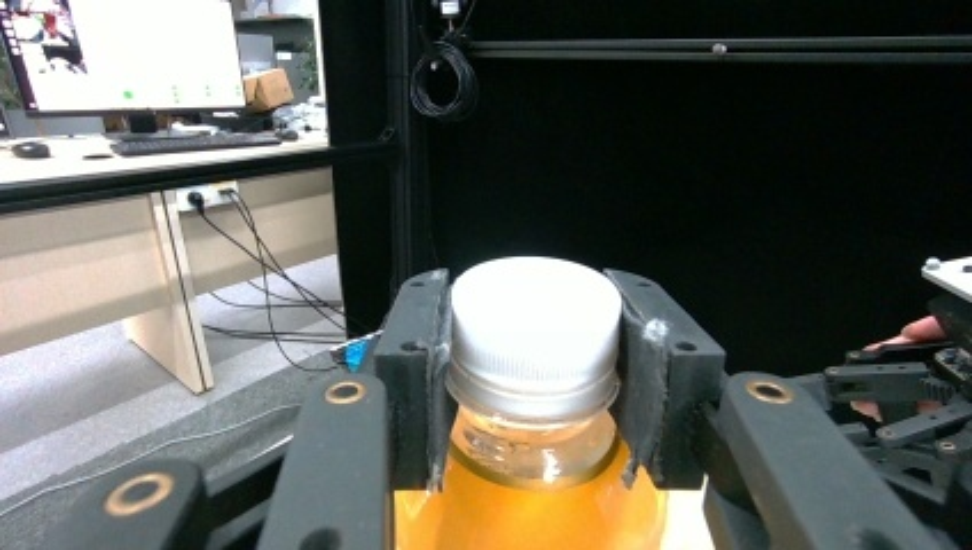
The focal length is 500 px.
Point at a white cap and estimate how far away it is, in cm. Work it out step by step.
Pixel: (535, 303)
Edge pixels: (451, 336), (618, 341)
Span in the image = √((618 − 451)² + (341 − 336)²) = 167 px
True span ≈ 2.7 cm
Depth = focal length × true span / span in the image = 500 × 2.7 / 167 = 8.1 cm
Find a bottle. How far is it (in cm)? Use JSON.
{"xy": [535, 493], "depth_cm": 7.6}
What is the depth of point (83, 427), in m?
1.443
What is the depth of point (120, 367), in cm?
170.3
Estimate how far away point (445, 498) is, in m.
0.079
